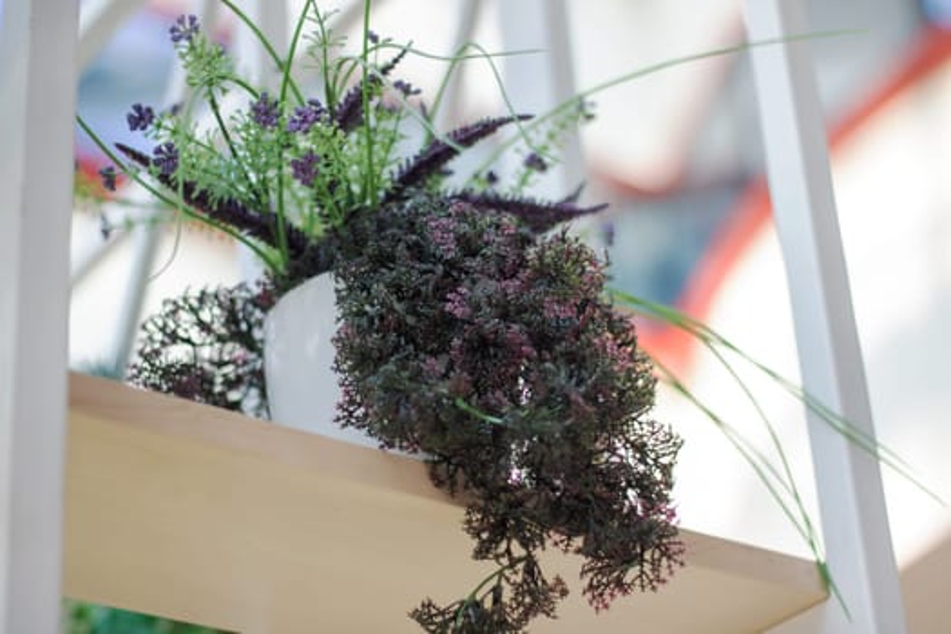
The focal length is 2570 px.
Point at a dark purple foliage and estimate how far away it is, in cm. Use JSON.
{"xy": [207, 348], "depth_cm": 211.5}
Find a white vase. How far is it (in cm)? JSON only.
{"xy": [305, 361], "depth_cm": 195.4}
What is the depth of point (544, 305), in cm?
182.1
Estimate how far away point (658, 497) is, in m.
1.83
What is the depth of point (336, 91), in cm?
205.6
